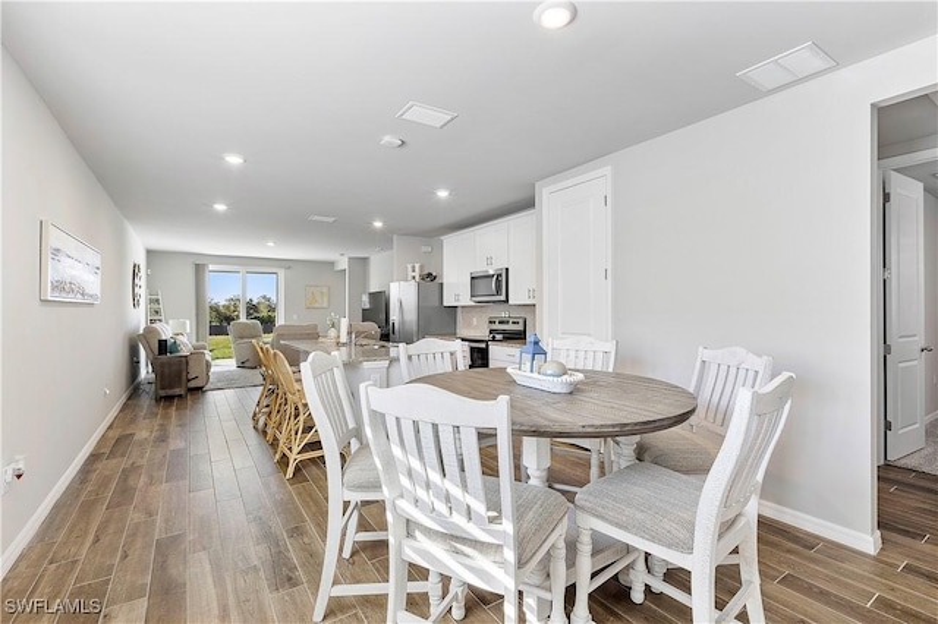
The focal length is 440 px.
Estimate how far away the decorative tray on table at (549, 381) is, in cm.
190.9
